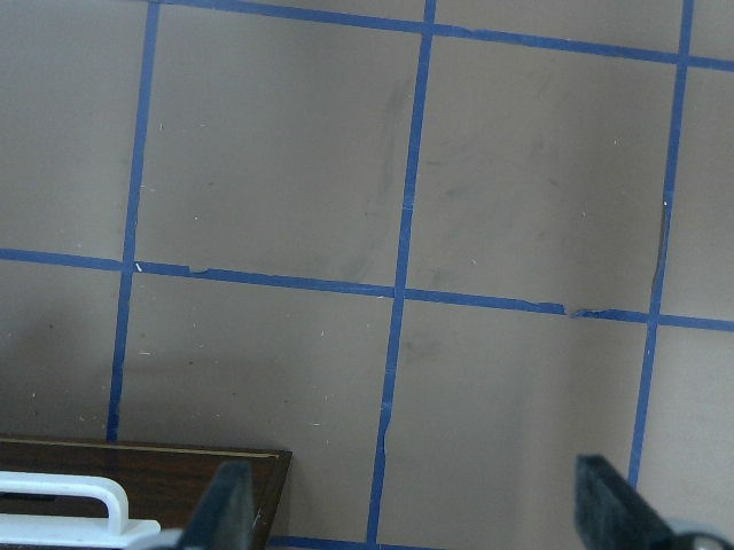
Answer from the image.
Relative to the camera, is the surface at (520, 321) farther off than the surface at (172, 517)?
=> Yes.
Range to the surface at (459, 457)? Report lengths in centimeters.
=> The surface at (459, 457) is at a depth of 49.6 centimeters.
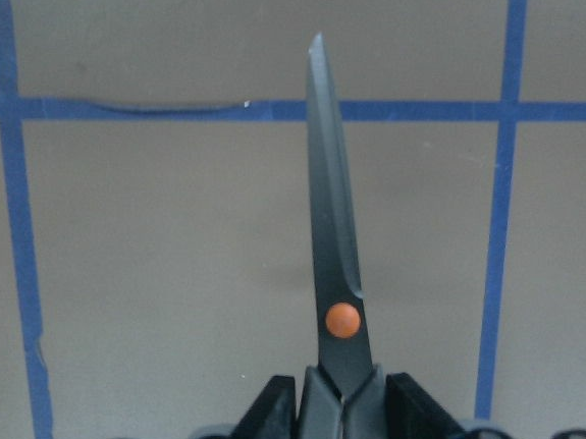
Range to the surface at (343, 59)? Report lengths in centimeters.
=> The surface at (343, 59) is at a depth of 23.0 centimeters.
